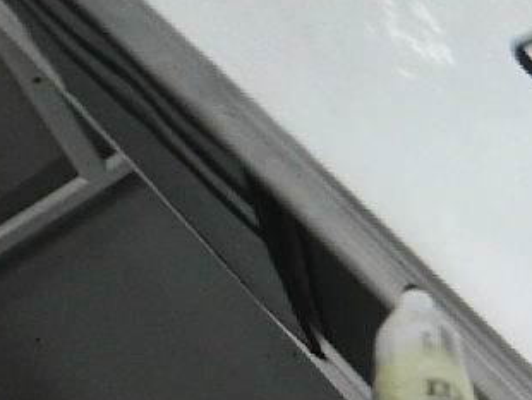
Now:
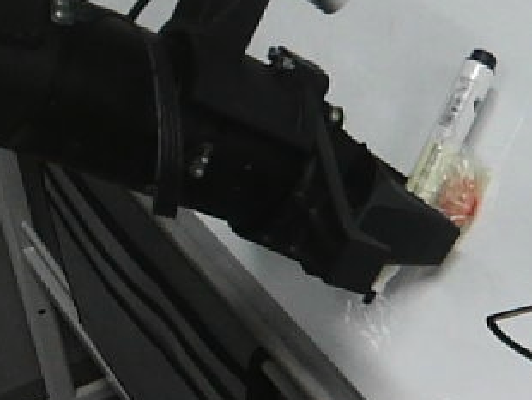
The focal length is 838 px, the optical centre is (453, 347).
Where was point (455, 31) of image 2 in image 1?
out of view
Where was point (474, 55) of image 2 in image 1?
out of view
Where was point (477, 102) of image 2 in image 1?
out of view
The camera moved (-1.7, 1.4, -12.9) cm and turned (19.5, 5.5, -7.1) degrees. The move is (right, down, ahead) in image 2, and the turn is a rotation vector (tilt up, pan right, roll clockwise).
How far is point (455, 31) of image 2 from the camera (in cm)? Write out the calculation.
Same point in image 1: out of view, so can't triangulate
Estimated depth ≈ 42.7 cm
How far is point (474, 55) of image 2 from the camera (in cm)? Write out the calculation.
Same point in image 1: out of view, so can't triangulate
Estimated depth ≈ 39.2 cm
